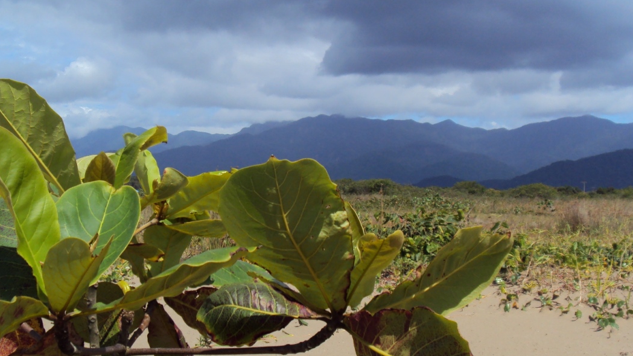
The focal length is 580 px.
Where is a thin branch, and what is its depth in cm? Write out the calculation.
Location: (218, 350)
Opposite edges: (69, 353), (338, 328)
Size in the image = √((338 − 69)² + (353 − 328)²) = 270 px
Real size ≈ 40.6 cm
Depth = focal length × real size ÷ size in the image = 580 × 40.6 ÷ 270 = 87.2 cm
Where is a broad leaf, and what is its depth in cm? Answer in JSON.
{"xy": [17, 188], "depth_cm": 76.4}
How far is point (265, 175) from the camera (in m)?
0.71
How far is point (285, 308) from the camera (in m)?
0.87
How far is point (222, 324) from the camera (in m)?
0.86
